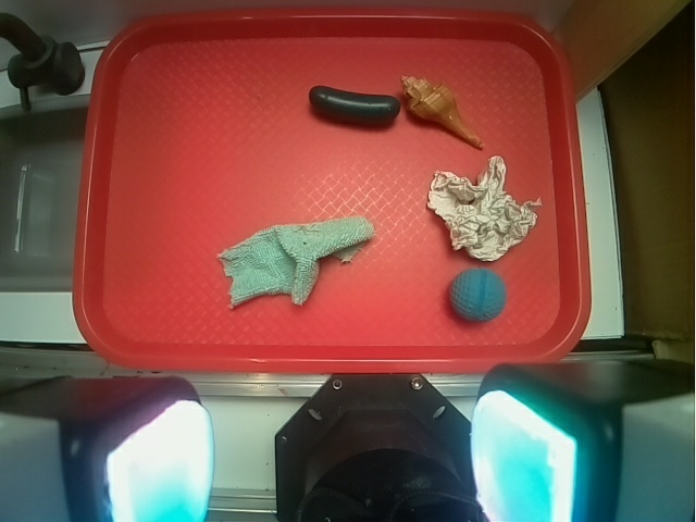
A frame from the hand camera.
Question: Does the blue ball surpass 10 cm in width?
Answer: Nope.

Question: What is the depth value of the plastic pickle?
Answer: The plastic pickle sits about 27.8 cm away.

Question: Report the point-to-point distance between the seashell at (437, 107) and the green cloth at (295, 260).
Answer: About 15.9 cm, straight-line.

